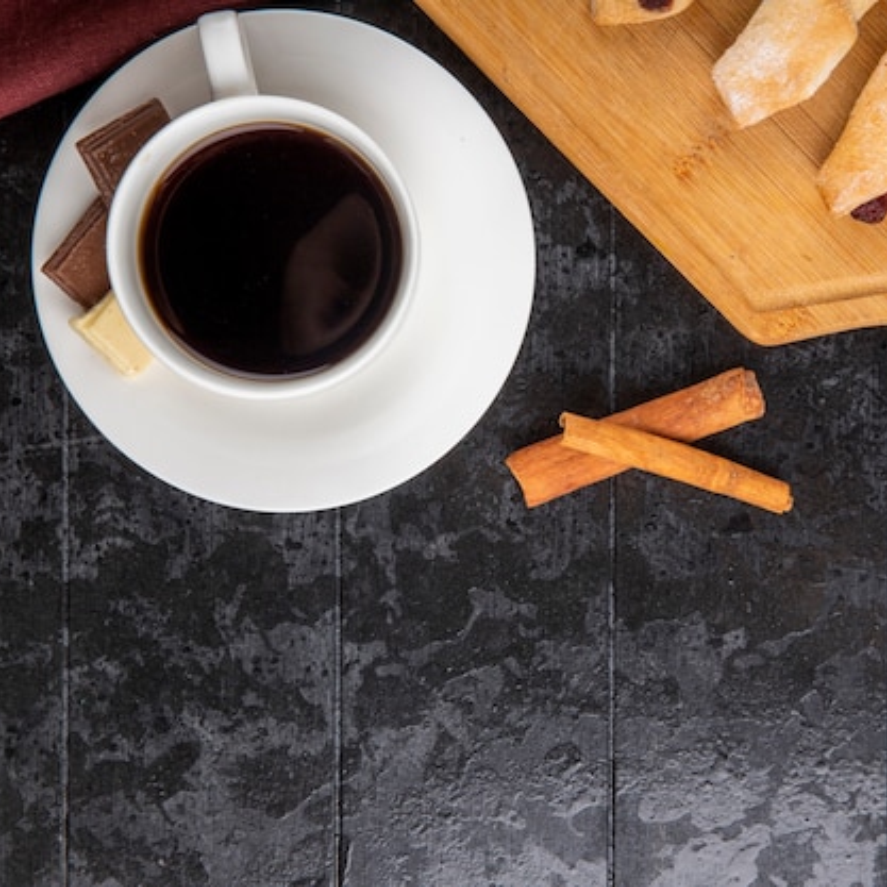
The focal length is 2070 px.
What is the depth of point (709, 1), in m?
0.662
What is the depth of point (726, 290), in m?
0.673
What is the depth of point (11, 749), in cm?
72.3
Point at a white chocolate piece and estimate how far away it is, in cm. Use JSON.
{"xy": [113, 337], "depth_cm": 61.1}
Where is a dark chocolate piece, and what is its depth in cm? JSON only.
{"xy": [84, 258], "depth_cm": 61.8}
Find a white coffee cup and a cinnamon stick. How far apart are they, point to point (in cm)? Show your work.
White coffee cup: pixel (307, 249), depth ~ 61.1 cm
Cinnamon stick: pixel (651, 415), depth ~ 70.4 cm
Offset in the image plane ~ 11.7 cm
Depth offset = 70.4 - 61.1 = 9.3 cm
Distance = sqrt(offset in the image plane**2 + depth offset**2) = sqrt(11.7**2 + 9.3**2) = 14.9 cm
